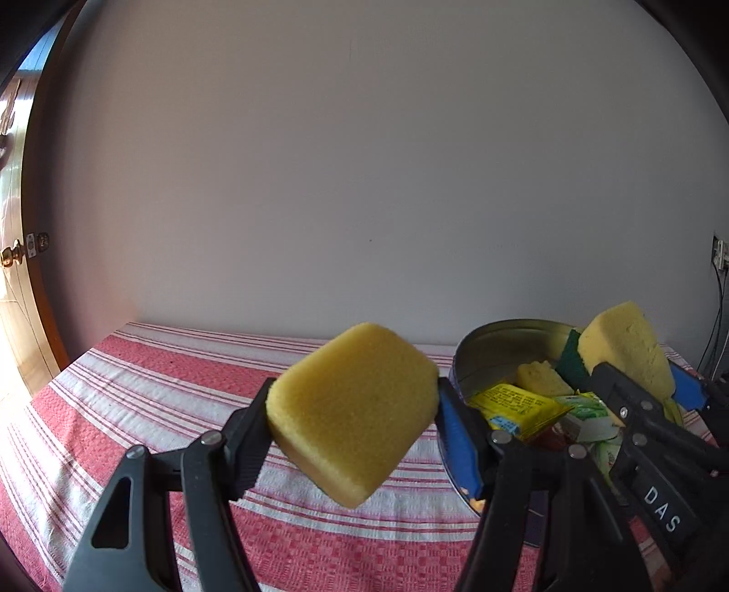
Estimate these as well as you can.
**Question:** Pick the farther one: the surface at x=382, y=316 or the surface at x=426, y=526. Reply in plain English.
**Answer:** That's the surface at x=382, y=316.

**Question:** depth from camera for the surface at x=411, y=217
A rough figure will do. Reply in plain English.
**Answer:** The depth is 31cm.

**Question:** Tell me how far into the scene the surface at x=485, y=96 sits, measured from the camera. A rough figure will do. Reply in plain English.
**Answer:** The surface at x=485, y=96 sits about 23cm away.

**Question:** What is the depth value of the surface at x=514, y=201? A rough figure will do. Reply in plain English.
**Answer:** 28cm, roughly.

